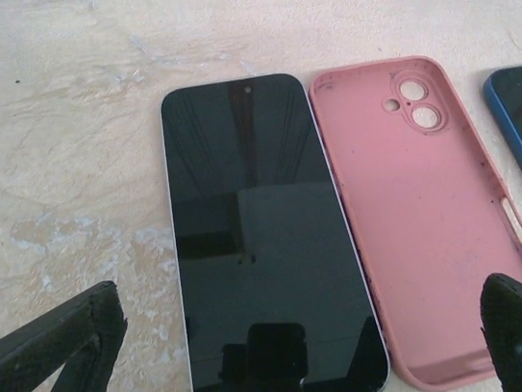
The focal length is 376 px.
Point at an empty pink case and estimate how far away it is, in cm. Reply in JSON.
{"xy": [427, 218], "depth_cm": 16.6}
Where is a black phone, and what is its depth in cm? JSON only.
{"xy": [265, 236], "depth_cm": 15.4}
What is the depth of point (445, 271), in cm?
15.6
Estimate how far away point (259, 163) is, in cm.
16.8
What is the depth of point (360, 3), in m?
0.238
